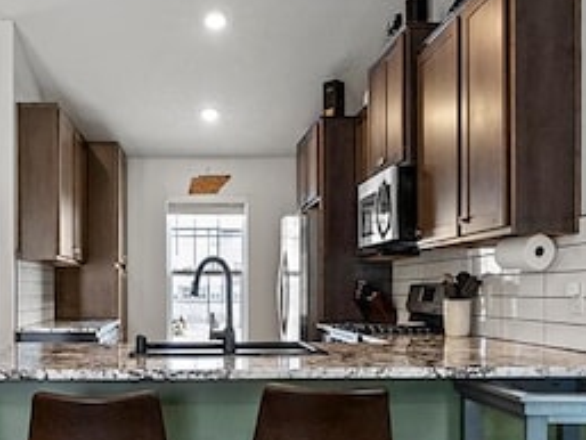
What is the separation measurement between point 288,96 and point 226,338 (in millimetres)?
3579

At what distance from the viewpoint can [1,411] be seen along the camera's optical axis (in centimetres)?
233

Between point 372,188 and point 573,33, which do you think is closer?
point 573,33

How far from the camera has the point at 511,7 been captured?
2783 millimetres

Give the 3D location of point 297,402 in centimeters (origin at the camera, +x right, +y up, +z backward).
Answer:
(1, -51, -205)

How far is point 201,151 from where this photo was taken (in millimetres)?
7232

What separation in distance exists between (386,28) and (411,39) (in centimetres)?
114

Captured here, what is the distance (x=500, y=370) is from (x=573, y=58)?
4.00 feet

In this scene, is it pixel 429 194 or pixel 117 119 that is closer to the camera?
pixel 429 194

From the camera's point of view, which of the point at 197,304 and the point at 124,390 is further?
the point at 197,304

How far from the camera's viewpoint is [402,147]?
12.7 ft

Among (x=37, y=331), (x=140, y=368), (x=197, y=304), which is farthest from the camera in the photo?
(x=197, y=304)

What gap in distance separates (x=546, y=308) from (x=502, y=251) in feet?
0.90

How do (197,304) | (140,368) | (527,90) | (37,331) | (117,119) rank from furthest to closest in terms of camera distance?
(197,304)
(117,119)
(37,331)
(527,90)
(140,368)

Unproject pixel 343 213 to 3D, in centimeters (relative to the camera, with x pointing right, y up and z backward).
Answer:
(32, 3, -526)

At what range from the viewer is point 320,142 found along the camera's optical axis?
5364 millimetres

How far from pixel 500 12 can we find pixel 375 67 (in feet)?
5.11

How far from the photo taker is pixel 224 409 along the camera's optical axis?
2.45 m

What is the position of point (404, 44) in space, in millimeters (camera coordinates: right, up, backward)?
(522, 839, -3877)

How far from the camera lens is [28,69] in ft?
16.1

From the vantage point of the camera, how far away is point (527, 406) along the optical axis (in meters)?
2.03

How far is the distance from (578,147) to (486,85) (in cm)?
39

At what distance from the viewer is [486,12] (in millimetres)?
2919
